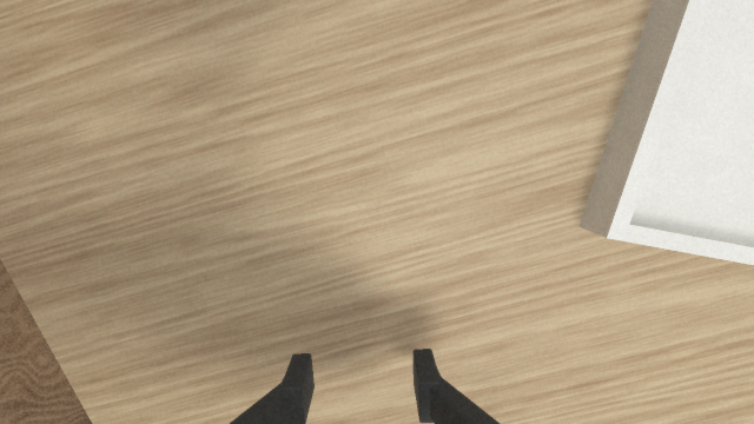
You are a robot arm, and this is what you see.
[request] Given the wrist camera frame, should the end effector be moved up or down to point directly at point (96, 416)?
[reply] Down
[request] Along the gripper frame's vertical axis, how far is point (542, 4) from where the gripper points, in centimetres? A rough figure will do.
[reply] Up 17 cm
[request] Which direction and how far sideways to align the fingertips with point (542, 4), in centimetres? A rough figure will do.
[reply] Right 8 cm
[request] If the end effector travels 3.3 cm straight along where it's pointed, does it stop short of point (542, 4)?
[reply] No
[request] Point (712, 388) — how much sideways and how much up or down to line up, in centimetres? A rough figure will do.
[reply] Right 20 cm and down 3 cm
[request] Quick one: is point (96, 416) leftward of the tool tip?
[reply] Yes
[request] Tell me whether the jaws would still fall short of point (96, 416) once pushed 4 cm along their axis.
[reply] No
[request] Does the TCP fall short of point (712, 388) after 0.71 cm along its heading?
[reply] Yes
